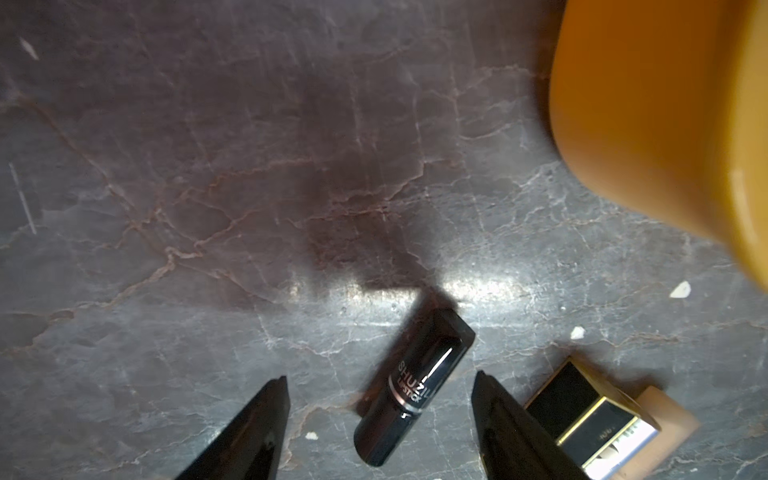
Query: alignment move for the black lipstick located at (444, 341) in millimeters?
Result: Right: 25 mm; up: 6 mm.
Query: What's the along-axis gap between the gripper tips and the black lipstick located at (444, 341) in millimeters?
Result: 15 mm.
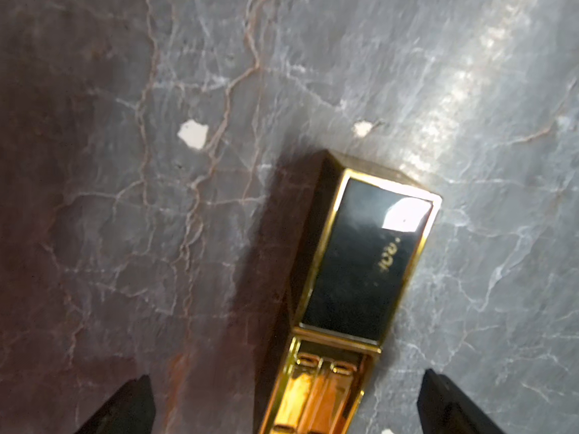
Query: alignment move for the square gold-and-black lipstick case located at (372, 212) in millimeters?
Result: Right: 18 mm; up: 53 mm.
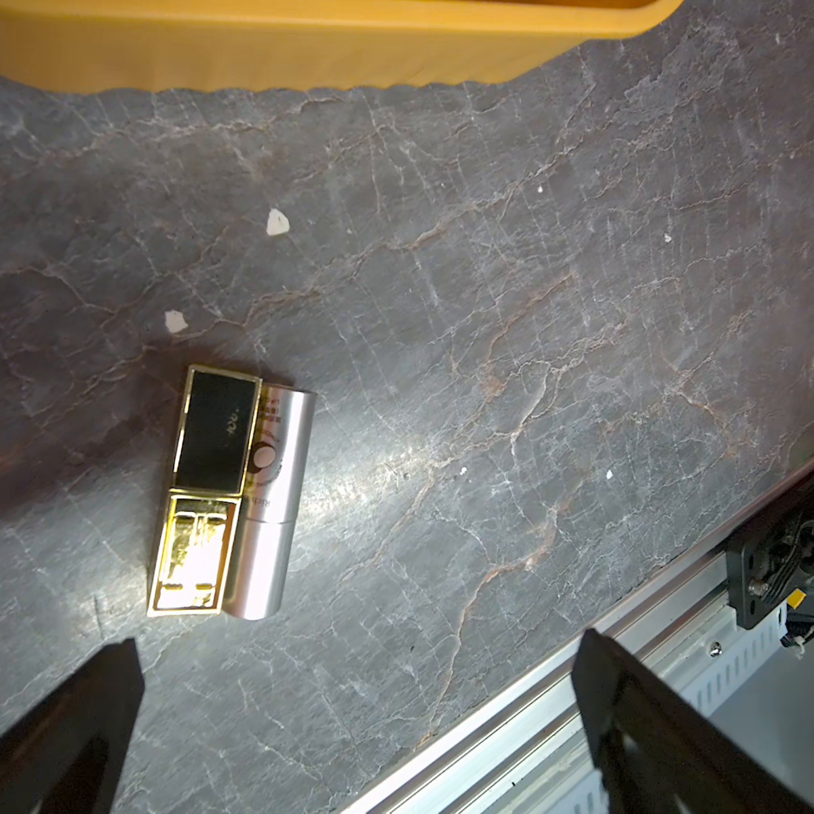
Query: alignment move for the square gold-and-black lipstick case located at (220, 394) in millimeters?
Result: Left: 43 mm; up: 26 mm.
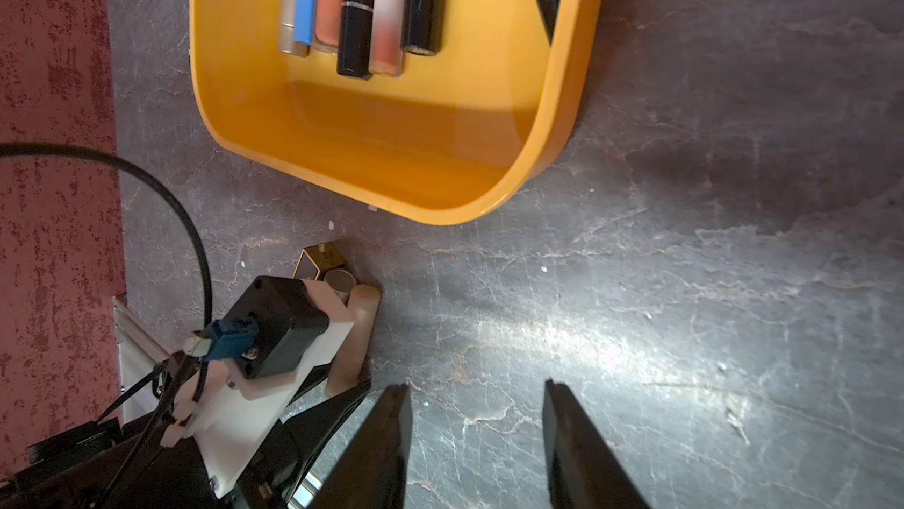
Query: alignment move for the glossy orange storage box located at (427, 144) in millimeters?
Result: Left: 29 mm; up: 19 mm.
